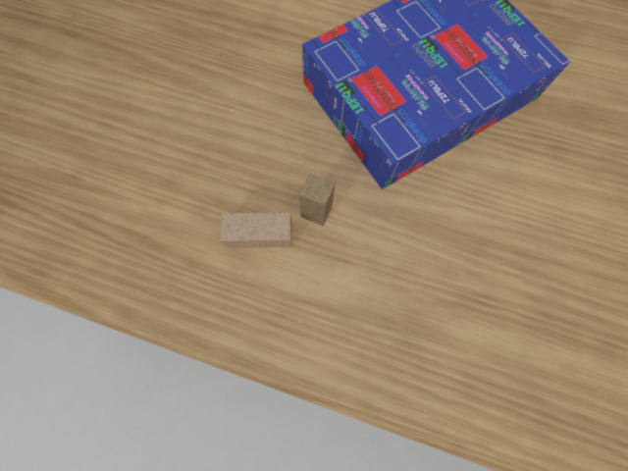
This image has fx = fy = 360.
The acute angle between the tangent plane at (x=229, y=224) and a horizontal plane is 0°.
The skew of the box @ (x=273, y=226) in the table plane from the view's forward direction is 88°.
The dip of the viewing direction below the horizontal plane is 73°.
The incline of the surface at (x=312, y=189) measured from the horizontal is 0°.
